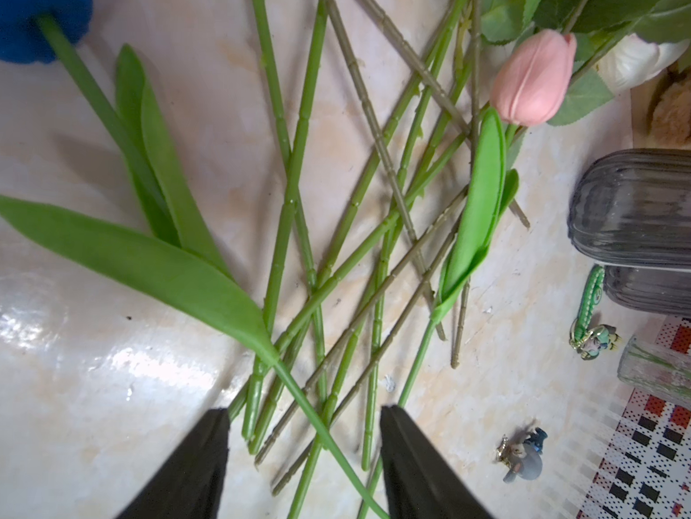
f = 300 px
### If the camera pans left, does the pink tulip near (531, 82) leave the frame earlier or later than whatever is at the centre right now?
earlier

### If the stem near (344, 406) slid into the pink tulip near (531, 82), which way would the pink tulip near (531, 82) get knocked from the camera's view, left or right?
right

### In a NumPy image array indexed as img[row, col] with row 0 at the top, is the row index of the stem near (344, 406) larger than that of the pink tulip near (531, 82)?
yes

